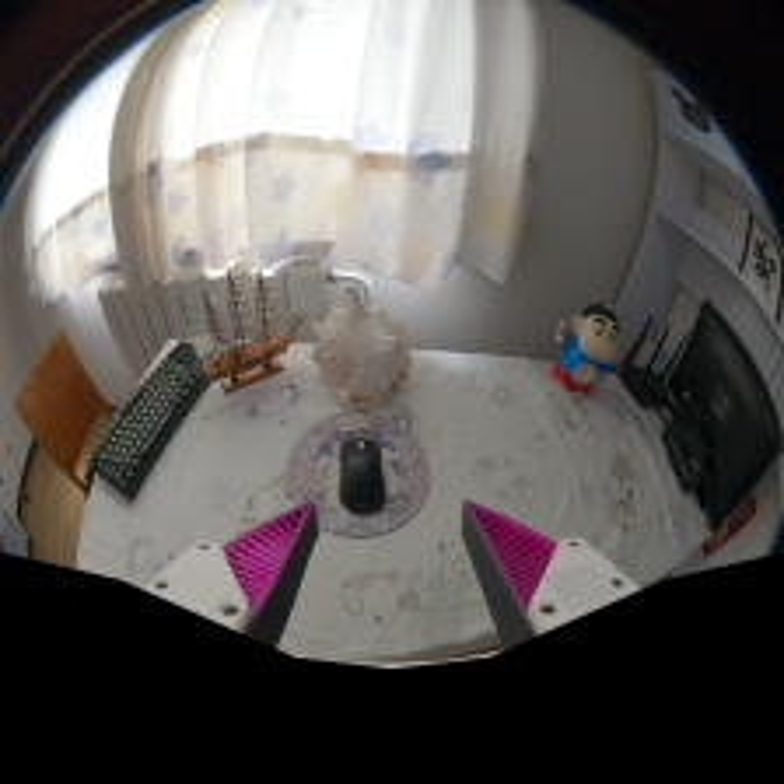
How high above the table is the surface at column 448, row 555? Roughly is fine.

around 0 cm

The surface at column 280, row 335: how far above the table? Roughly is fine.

around 7 cm

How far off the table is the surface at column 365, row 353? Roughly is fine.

around 10 cm

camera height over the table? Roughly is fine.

around 42 cm

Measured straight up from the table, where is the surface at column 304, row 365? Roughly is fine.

around 0 cm

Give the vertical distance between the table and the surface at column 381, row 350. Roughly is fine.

around 11 cm

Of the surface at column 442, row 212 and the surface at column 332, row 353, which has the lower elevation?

the surface at column 332, row 353

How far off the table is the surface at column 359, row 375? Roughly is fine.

around 6 cm

